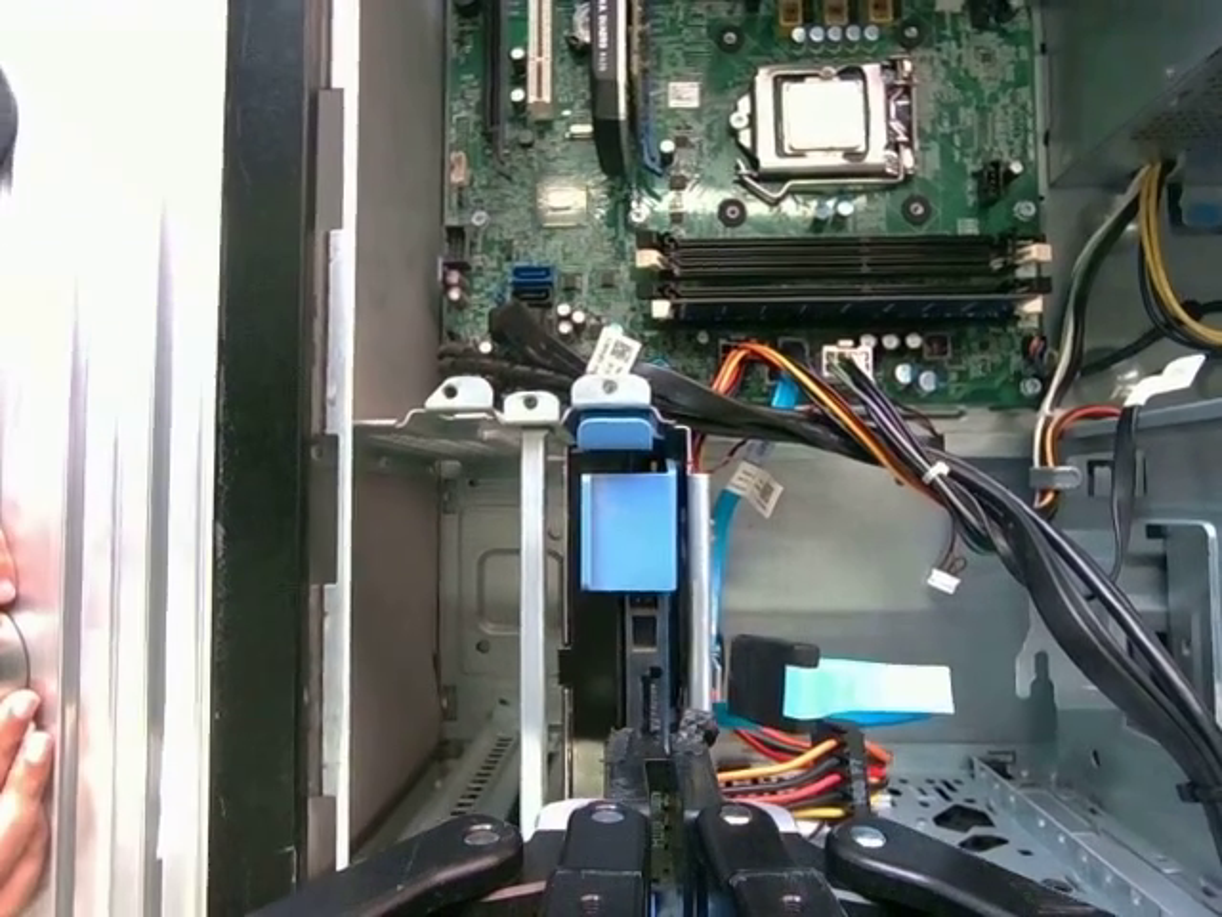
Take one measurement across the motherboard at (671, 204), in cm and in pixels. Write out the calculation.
Real size ≈ 24.1 cm
Opposite edges: (447, 204), (1039, 204)
Size in pixels = 1039 − 447 = 592 px
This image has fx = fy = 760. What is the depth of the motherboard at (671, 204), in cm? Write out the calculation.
Distance = focal length × real size / size in pixels = 760 × 24.1 / 592 = 30.9 cm
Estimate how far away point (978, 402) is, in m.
0.30
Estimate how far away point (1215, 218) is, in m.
0.31
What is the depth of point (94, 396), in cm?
34.0
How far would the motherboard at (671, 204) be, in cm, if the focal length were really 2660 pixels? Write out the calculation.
Distance = focal length × real size / size in pixels = 2660 × 24.1 / 592 = 108.3 cm
